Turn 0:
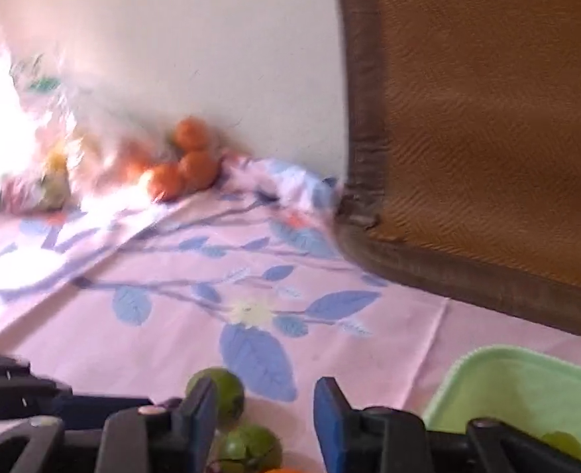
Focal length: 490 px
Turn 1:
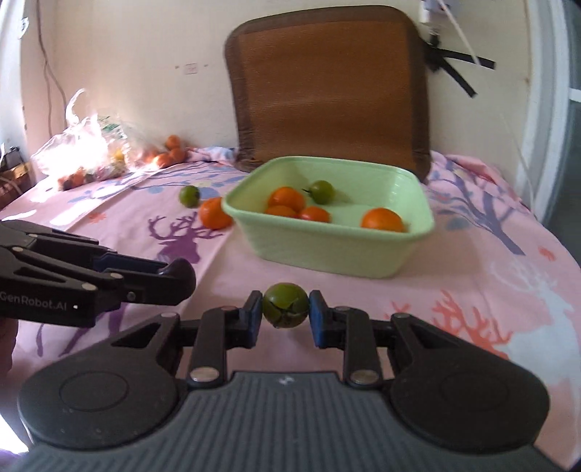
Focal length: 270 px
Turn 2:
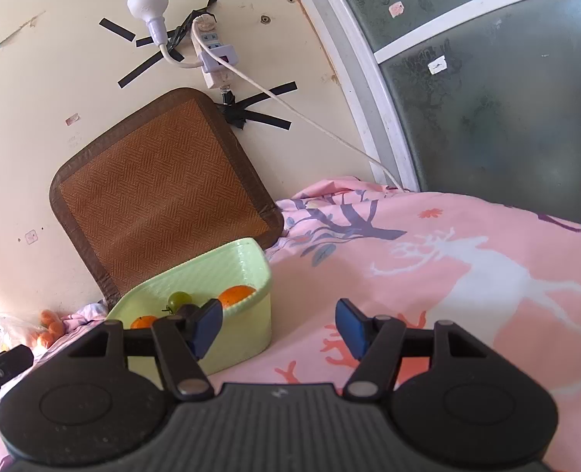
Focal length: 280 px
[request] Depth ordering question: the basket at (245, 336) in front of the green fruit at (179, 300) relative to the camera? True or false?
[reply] True.
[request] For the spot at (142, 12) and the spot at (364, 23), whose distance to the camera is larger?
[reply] The spot at (364, 23), by depth.
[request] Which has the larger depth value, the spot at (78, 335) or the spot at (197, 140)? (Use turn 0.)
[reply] The spot at (197, 140) is more distant.
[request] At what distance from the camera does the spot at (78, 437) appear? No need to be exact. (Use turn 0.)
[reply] The spot at (78, 437) sits about 8 cm away.
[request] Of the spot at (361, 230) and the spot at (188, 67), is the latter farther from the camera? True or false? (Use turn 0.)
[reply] True.
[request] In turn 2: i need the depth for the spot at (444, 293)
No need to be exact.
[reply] I'd estimate 18 cm.
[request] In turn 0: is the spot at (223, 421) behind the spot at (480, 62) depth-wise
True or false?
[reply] False.
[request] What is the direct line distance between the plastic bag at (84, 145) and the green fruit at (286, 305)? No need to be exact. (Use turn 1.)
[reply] The distance is about 60 cm.
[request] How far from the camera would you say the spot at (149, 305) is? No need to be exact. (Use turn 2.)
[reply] 30 cm from the camera.
